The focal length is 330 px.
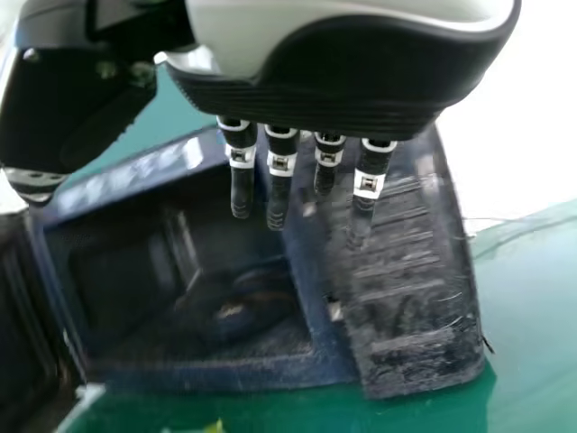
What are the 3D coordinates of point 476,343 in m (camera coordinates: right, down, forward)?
(0.134, 0.114, 0.215)

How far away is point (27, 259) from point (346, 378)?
393mm

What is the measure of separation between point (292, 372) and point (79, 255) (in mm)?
313

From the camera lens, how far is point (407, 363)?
22.5 centimetres

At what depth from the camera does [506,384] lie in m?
0.206

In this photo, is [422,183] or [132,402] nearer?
[422,183]

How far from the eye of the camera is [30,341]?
0.918 ft

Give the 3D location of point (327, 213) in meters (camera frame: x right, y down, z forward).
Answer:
(0.018, 0.012, 0.225)

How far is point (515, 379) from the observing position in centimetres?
20.8

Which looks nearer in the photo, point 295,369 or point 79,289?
point 295,369

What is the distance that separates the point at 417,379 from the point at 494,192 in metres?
0.412

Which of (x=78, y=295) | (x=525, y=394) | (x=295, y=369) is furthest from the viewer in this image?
(x=78, y=295)

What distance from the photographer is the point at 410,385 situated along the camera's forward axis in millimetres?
226

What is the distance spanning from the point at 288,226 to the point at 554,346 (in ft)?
0.874

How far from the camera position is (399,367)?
0.226m

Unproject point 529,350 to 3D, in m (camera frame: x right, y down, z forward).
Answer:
(0.206, 0.140, 0.231)

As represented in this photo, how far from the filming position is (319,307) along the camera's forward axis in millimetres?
264

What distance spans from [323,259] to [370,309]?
0.167ft

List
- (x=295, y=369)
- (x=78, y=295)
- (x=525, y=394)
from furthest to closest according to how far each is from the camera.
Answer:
1. (x=78, y=295)
2. (x=295, y=369)
3. (x=525, y=394)

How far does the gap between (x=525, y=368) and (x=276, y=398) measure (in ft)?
0.749

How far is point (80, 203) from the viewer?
12.07 inches

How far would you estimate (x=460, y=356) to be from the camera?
21.8 cm
